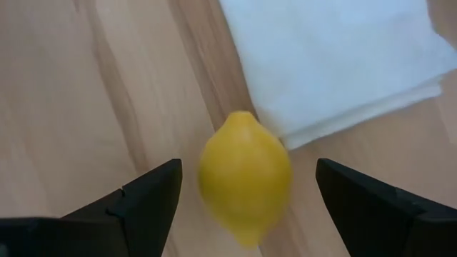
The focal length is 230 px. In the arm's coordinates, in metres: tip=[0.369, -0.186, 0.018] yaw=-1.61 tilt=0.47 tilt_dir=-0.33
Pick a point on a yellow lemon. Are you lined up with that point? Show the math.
Yellow lemon: at (245, 172)
Spot straight below the gripper: (251, 171)
Offset right in the image ≈ -0.004 m
Offset up in the image ≈ 0.000 m
Image right, in the arm's axes = (cos(yaw), sin(yaw)) = (cos(-1.61), sin(-1.61)) = (-0.039, -0.999)
Image up, in the arm's axes = (-sin(yaw), cos(yaw)) = (0.999, -0.039)
Move = offset right × image right + offset up × image up = -0.004 × (-0.039, -0.999) + 0.000 × (0.999, -0.039) = (0.000, 0.004) m
Target = tip + move = (0.369, -0.186) + (0.000, 0.004) = (0.369, -0.182) m
Length of the move = √(0.000² + 0.004²) = 0.004 m
Lined up (within 0.02 m)? 0.004 < 0.02, so yes
